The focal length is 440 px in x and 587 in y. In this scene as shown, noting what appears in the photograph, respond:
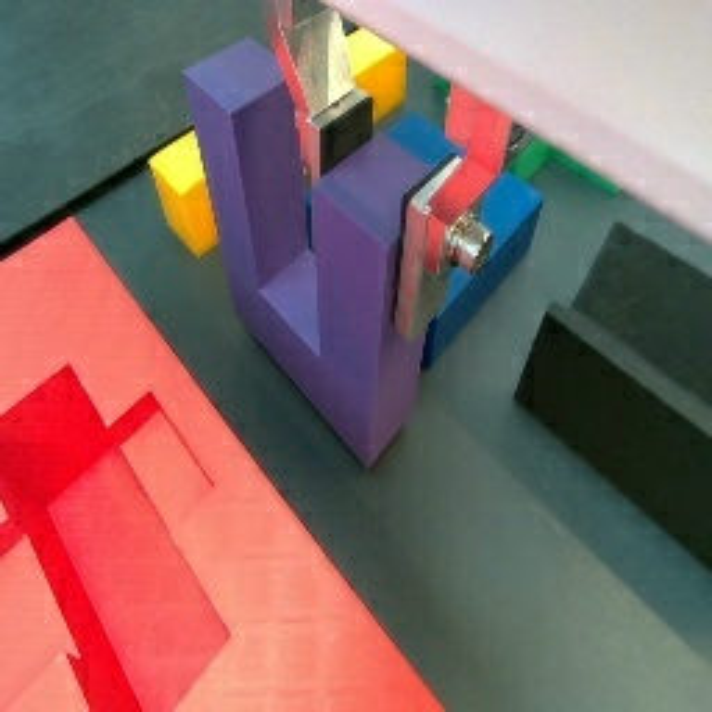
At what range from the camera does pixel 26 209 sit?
0.274 metres

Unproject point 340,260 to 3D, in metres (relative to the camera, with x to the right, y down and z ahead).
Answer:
(-0.002, -0.025, 0.149)

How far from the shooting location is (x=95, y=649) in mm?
142

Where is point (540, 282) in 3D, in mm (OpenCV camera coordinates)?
(115, -34, 258)

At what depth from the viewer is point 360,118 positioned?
0.475ft

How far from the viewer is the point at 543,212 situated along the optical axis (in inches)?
11.36

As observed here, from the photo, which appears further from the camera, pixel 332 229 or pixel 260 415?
pixel 260 415

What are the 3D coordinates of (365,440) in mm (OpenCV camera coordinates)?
(8, 28, 198)

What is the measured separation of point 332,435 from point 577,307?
0.144m

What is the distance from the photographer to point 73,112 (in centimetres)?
28.7

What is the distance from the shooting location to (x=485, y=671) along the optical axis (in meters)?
0.163

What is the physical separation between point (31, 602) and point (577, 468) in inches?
8.51

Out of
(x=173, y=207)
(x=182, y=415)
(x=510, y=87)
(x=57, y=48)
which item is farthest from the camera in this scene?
(x=57, y=48)

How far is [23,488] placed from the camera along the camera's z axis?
0.548ft

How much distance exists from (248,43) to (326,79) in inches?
2.66

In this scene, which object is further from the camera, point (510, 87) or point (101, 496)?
point (101, 496)

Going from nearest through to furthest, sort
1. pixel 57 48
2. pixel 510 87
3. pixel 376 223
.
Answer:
pixel 510 87 → pixel 376 223 → pixel 57 48

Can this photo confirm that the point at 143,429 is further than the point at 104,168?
No

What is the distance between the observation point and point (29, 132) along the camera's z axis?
27.4cm

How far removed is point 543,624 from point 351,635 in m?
0.094

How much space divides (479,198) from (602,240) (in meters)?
0.202

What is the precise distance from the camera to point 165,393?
0.517 ft

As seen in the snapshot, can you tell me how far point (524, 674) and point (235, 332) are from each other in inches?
7.16
